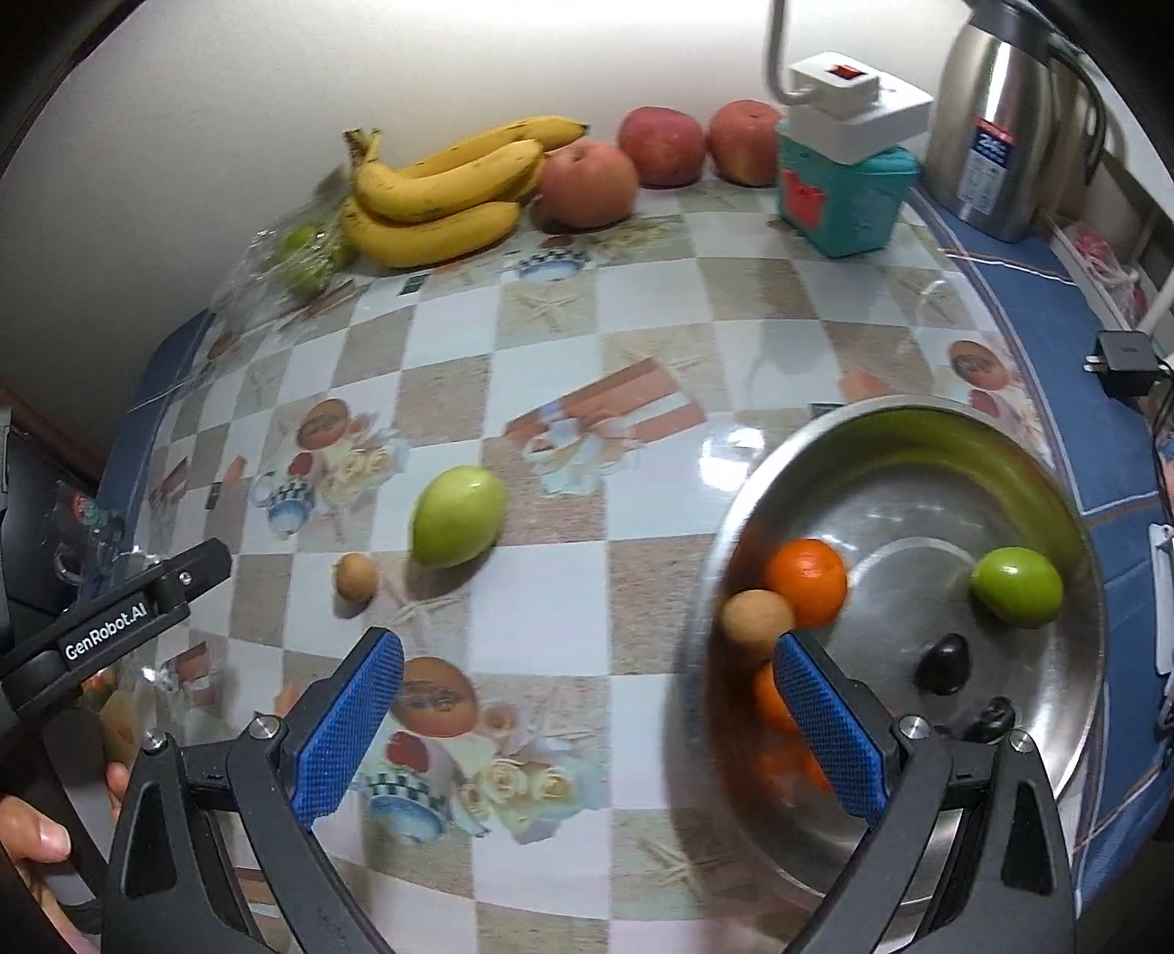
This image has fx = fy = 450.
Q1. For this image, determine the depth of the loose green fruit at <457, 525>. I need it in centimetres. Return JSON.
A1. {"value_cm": 19.1}

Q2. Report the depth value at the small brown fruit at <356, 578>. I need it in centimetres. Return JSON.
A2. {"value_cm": 20.8}

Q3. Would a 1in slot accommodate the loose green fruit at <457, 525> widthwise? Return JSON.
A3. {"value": false}

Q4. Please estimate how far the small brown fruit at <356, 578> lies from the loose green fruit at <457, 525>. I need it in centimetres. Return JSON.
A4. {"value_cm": 7.0}

